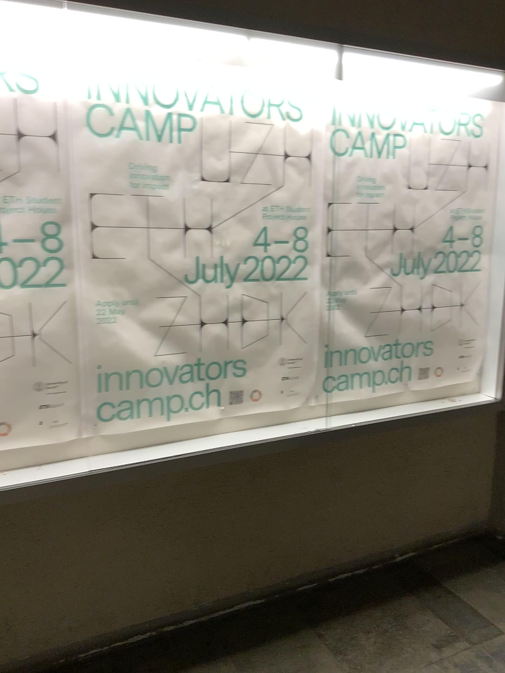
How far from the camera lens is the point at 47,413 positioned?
6.01 ft

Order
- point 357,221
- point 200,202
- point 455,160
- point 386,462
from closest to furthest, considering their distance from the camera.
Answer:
point 200,202 < point 357,221 < point 455,160 < point 386,462

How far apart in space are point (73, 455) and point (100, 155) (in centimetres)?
99

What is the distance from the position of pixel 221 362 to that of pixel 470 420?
1389mm

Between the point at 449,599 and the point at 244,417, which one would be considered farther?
the point at 449,599

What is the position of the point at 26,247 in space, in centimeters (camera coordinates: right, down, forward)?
(-69, -25, 173)

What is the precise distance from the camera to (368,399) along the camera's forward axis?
2.39 metres

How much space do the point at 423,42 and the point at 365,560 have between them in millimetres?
2230

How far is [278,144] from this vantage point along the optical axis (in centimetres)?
202

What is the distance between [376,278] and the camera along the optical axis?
2.30m

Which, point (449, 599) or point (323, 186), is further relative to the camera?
point (449, 599)

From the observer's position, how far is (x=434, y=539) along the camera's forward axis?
2.74 meters

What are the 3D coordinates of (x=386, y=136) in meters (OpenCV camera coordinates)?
(0.53, -0.75, 2.20)

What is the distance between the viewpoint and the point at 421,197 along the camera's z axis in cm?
232

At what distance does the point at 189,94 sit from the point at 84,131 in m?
0.37

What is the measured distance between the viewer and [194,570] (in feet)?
7.25

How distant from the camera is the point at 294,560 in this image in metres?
2.41

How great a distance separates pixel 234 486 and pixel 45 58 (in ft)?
5.32

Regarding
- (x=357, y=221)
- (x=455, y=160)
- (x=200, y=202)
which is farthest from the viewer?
(x=455, y=160)

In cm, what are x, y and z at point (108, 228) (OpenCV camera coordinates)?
(-46, -32, 181)

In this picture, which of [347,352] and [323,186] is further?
[347,352]

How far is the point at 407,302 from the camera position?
238cm

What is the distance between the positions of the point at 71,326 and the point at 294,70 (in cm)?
112
